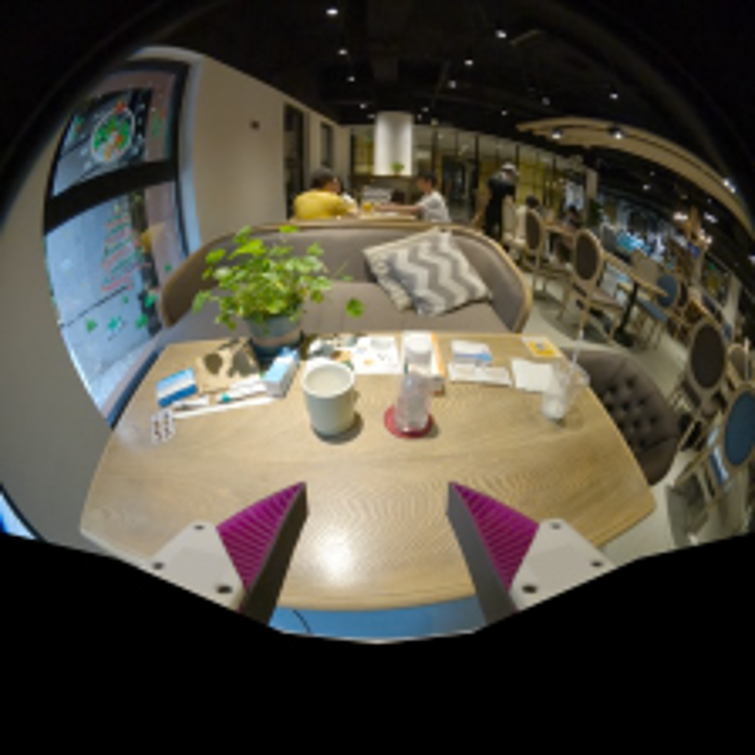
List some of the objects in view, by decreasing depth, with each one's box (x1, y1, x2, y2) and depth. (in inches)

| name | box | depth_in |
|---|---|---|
| gray sofa | [158, 219, 533, 344] | 57.0 |
| gray chevron pillow | [388, 233, 492, 317] | 51.0 |
| blue and white box | [452, 340, 492, 364] | 26.1 |
| brown paper bag | [195, 337, 260, 394] | 23.6 |
| blue and white box | [263, 347, 300, 398] | 22.3 |
| green potted plant | [192, 226, 351, 357] | 21.6 |
| blue tissue pack | [155, 367, 199, 408] | 21.2 |
| white ceramic mug | [300, 361, 357, 435] | 20.0 |
| blister pill pack | [152, 408, 175, 445] | 19.1 |
| clear glass cup | [543, 361, 590, 421] | 18.6 |
| clear glass cup | [394, 371, 431, 431] | 18.3 |

